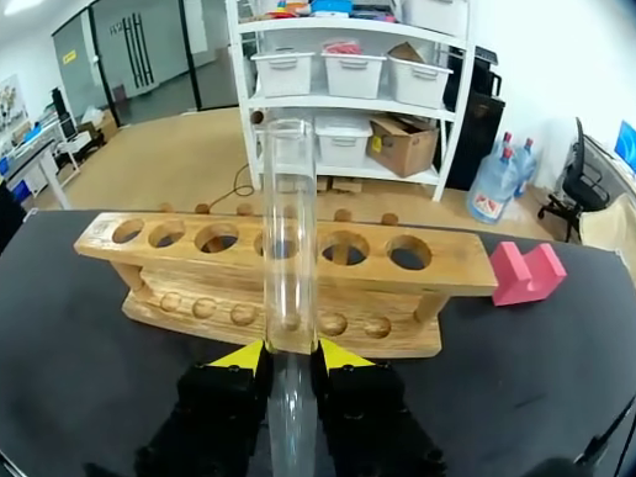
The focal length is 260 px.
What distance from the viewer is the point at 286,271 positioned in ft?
0.304

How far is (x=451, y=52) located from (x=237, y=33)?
1.237m

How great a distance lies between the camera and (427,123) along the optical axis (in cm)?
132.7

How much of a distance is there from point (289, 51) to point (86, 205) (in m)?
2.008

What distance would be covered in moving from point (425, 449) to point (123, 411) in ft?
0.620

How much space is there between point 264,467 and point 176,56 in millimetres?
3671

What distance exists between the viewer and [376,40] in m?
1.208

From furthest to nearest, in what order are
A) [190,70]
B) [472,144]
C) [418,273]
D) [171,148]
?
1. [190,70]
2. [171,148]
3. [472,144]
4. [418,273]

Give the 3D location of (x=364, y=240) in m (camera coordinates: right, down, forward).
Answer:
(0.021, 0.001, 0.117)

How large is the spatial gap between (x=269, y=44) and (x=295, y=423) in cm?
179.9

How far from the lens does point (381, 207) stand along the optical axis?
4.781 feet

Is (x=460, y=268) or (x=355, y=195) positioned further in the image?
(x=355, y=195)

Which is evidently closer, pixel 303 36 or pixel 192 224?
pixel 192 224

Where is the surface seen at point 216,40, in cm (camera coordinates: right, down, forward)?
(-112.3, -233.9, 220.5)

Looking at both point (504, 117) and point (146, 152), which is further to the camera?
point (146, 152)

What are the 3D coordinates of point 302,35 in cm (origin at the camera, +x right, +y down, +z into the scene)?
(-6.8, -125.3, 123.8)

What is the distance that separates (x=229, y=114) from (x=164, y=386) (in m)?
3.101

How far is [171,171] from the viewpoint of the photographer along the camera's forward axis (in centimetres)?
180.2

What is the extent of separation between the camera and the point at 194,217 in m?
0.129

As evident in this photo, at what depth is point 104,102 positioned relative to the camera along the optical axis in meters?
2.528

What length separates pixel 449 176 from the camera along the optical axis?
5.119 ft

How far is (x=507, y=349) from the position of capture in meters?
0.156

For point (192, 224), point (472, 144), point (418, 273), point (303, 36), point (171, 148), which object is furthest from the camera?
point (171, 148)
